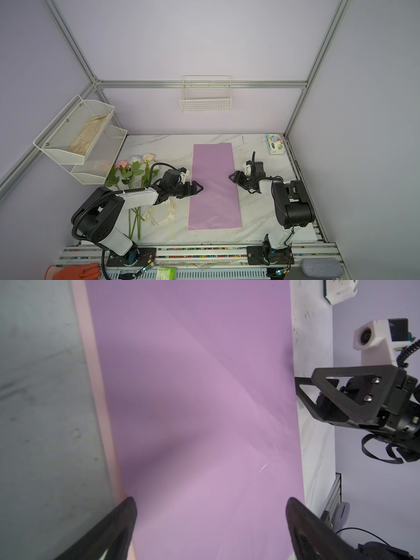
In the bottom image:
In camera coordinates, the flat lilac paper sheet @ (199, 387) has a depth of 5 inches.
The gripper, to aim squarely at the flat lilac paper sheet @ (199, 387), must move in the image up.
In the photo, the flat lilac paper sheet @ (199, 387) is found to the left of the gripper.
